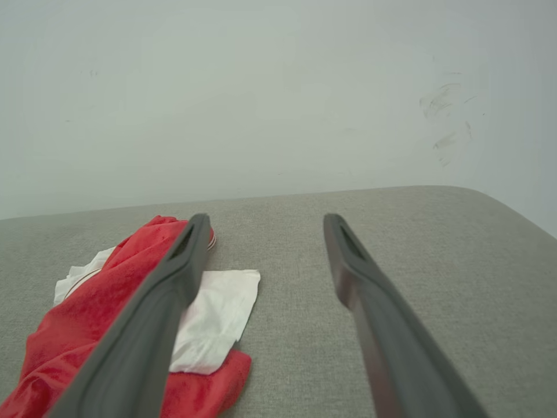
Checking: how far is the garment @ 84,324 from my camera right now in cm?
Approximately 20.6 cm.

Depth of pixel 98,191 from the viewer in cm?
Approximately 71.1 cm.

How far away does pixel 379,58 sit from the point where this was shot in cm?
Approximately 57.3 cm.

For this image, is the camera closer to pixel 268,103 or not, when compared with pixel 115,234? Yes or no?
No.

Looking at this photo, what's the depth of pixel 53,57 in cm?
Approximately 57.1 cm.

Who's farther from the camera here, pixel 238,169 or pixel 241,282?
Pixel 238,169.

